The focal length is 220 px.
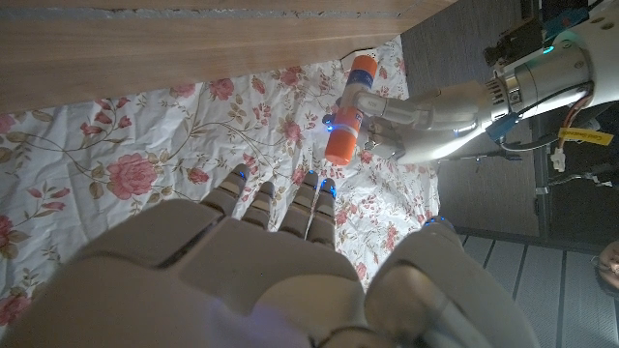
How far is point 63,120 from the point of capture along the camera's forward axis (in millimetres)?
383

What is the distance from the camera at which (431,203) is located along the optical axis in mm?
1092

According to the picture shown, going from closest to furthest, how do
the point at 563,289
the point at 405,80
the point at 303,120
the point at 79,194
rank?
1. the point at 79,194
2. the point at 303,120
3. the point at 405,80
4. the point at 563,289

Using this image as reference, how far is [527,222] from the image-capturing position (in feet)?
5.43

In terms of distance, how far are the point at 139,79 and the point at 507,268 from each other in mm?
2266

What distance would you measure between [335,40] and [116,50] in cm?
45.6

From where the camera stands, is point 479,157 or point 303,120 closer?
point 303,120

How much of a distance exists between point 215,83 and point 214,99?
36mm

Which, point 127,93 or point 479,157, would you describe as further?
point 479,157

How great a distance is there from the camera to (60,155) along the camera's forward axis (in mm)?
381

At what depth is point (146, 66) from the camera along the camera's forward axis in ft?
1.16

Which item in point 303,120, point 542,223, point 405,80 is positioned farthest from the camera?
point 542,223

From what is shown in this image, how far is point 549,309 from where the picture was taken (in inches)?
51.21

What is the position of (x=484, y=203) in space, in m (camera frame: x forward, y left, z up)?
(1.835, -1.447, -0.171)

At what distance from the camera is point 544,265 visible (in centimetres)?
150.9

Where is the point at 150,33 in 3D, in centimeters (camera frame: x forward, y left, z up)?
(27.8, 20.9, 17.6)

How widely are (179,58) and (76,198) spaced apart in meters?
0.30

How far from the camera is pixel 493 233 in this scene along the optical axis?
1.86 meters

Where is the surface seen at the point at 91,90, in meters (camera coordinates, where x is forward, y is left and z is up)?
(0.360, 0.369, 0.140)

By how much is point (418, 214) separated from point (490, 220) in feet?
4.33

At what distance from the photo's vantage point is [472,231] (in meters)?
1.99

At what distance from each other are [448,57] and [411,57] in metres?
0.27
